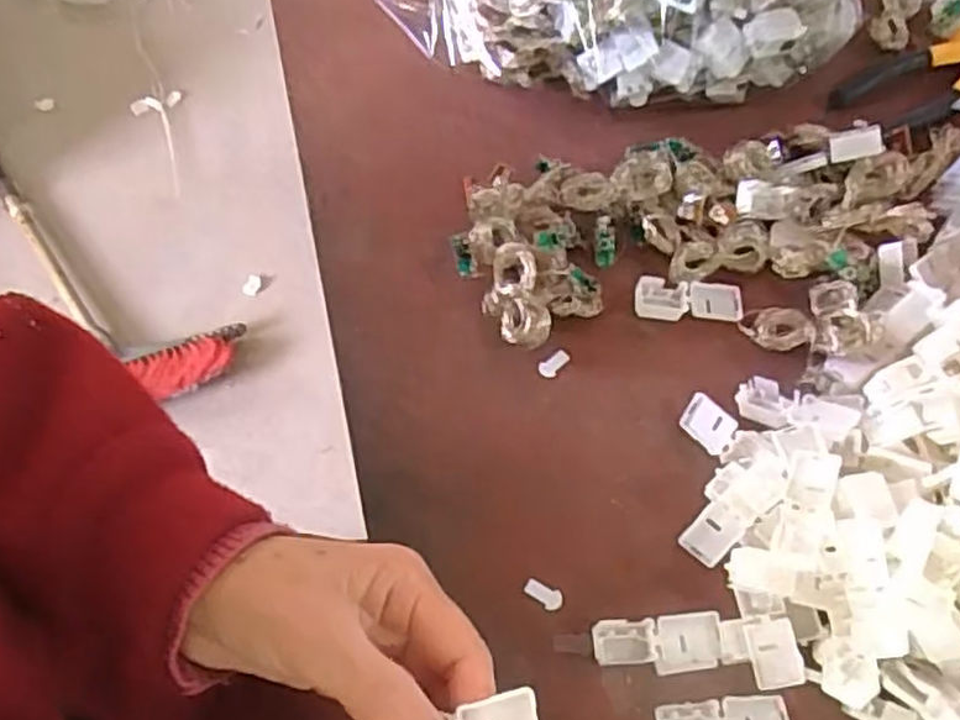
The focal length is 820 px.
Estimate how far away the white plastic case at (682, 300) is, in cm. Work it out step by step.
Edge pixels: (633, 297), (743, 307)
Physical size ≈ 5.8 cm
Size in the image = √((743 - 633)² + (307 - 297)²) = 110 px
Depth = focal length · physical size / size in the image = 820 · 5.8 / 110 = 43.2 cm
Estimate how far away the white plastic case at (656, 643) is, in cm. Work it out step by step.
Edge pixels: (592, 651), (720, 640)
Physical size ≈ 5.7 cm
Size in the image = √((720 - 592)² + (651 - 640)²) = 128 px
Depth = focal length · physical size / size in the image = 820 · 5.7 / 128 = 36.5 cm
